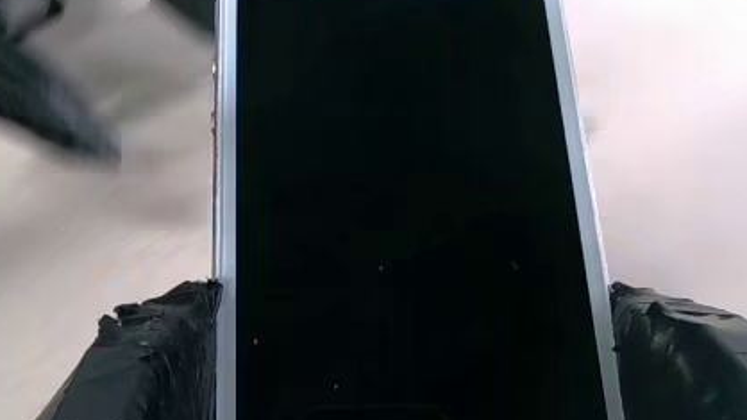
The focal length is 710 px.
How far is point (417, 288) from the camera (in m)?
0.10
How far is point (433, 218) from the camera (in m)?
0.10
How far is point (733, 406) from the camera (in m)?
0.07
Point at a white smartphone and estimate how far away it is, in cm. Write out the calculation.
Position in the image: (404, 277)
Opposite edges: (222, 295), (606, 295)
Size in pixels = 606 − 222 = 384 px
True size ≈ 5.4 cm
Depth = focal length × true size ÷ size in pixels = 710 × 5.4 ÷ 384 = 10.0 cm
